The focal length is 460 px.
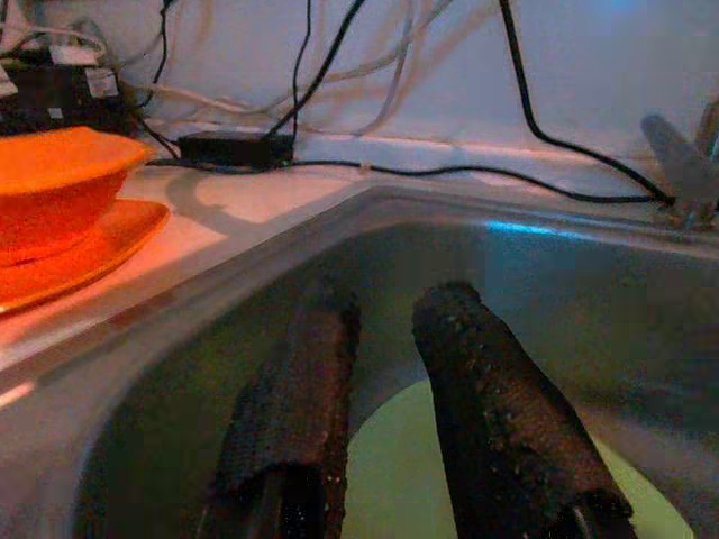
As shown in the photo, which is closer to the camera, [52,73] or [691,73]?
[691,73]

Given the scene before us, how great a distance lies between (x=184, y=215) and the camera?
0.367 m

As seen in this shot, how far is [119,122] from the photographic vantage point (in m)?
0.606

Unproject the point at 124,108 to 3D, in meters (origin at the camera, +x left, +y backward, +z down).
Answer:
(0.321, -0.611, -0.218)

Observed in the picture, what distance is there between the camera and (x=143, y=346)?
0.201m

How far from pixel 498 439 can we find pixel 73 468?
0.147 meters

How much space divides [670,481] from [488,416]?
34.7cm

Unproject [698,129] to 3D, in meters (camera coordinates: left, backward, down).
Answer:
(-0.252, -0.328, -0.102)

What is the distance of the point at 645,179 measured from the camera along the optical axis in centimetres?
35.7

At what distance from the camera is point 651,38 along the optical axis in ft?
1.096

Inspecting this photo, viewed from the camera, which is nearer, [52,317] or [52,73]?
[52,317]

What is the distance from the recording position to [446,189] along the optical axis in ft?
1.377

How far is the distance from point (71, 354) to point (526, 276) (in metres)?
0.303

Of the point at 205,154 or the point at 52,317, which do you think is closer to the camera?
the point at 52,317

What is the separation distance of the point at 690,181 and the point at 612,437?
0.651 ft

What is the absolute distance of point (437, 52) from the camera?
414 mm

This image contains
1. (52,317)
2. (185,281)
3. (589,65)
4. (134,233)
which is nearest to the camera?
(52,317)

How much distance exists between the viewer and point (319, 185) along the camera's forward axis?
1.446 ft

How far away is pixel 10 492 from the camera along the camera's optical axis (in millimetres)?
126

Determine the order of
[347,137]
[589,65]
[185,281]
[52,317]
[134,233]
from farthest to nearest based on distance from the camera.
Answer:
1. [347,137]
2. [589,65]
3. [134,233]
4. [185,281]
5. [52,317]

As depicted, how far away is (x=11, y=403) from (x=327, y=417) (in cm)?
15.4

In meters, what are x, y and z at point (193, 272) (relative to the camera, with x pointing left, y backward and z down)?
(0.099, -0.269, 0.003)

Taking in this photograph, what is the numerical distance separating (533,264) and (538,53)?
0.180 metres
